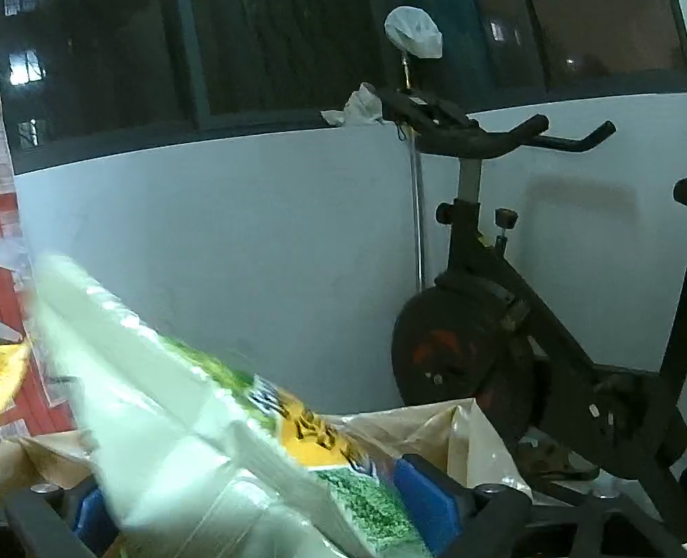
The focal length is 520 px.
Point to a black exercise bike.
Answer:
[547,349]

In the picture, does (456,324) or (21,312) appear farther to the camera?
(456,324)

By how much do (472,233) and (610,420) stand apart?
0.52 meters

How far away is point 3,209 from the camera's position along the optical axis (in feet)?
2.10

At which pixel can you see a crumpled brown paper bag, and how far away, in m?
[415,431], 0.259 m

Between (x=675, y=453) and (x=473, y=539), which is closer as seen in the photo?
(x=473, y=539)

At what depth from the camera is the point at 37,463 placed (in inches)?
11.18

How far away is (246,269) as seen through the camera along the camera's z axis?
1.25m

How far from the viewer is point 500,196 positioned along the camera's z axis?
4.586 feet

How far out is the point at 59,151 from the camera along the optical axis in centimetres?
101.2

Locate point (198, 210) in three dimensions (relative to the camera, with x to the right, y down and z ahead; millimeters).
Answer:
(-332, -162, 1165)

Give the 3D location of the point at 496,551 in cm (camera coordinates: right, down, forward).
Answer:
(2.5, 4.0, 6.9)

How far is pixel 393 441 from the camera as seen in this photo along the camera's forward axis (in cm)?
26.0

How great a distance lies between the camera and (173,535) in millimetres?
92

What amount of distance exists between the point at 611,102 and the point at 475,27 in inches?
23.34

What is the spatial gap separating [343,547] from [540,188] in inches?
52.61

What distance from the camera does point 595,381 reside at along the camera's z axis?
3.031ft

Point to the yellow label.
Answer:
(321, 440)

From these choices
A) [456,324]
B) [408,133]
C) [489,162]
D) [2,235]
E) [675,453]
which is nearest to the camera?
[2,235]

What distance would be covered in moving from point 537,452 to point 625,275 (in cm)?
50.7
